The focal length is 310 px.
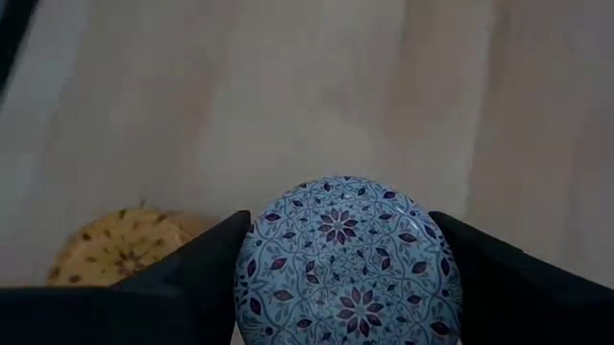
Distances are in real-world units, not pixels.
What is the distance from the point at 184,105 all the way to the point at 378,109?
0.323ft

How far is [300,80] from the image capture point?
0.519ft

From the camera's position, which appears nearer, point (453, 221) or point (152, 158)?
point (453, 221)

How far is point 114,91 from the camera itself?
164mm

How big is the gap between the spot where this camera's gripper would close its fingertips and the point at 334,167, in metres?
0.045

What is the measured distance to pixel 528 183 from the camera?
5.56 inches

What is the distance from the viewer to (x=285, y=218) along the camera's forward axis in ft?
0.272

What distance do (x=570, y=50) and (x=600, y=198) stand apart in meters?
0.073

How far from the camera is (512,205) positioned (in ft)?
0.459

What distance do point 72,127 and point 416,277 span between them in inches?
7.12

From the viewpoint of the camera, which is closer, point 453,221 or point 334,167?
point 453,221

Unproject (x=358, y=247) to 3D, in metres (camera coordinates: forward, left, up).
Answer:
(0.079, -0.012, -0.018)

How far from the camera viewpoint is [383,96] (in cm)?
15.4

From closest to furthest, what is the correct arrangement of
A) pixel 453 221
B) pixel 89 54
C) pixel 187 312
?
pixel 187 312 < pixel 453 221 < pixel 89 54

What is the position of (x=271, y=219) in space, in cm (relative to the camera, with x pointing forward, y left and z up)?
(8.4, 1.0, -1.2)

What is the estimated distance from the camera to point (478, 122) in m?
0.148

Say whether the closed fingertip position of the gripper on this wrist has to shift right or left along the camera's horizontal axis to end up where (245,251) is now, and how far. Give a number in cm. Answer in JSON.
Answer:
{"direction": "left", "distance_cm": 2.8}

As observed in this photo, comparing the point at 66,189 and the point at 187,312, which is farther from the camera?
the point at 66,189

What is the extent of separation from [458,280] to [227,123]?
0.122 metres

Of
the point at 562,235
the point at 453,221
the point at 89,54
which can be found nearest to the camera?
the point at 453,221

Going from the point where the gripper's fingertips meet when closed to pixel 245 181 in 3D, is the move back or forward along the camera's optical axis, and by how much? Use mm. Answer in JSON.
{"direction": "forward", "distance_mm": 41}

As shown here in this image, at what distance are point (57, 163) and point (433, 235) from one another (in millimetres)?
182

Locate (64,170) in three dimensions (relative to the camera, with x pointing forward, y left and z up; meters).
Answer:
(0.158, 0.126, 0.002)

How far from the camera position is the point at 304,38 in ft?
0.535

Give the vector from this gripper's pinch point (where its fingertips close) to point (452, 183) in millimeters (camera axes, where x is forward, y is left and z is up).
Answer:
(34, -55, 14)

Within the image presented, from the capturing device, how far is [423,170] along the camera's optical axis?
146 millimetres
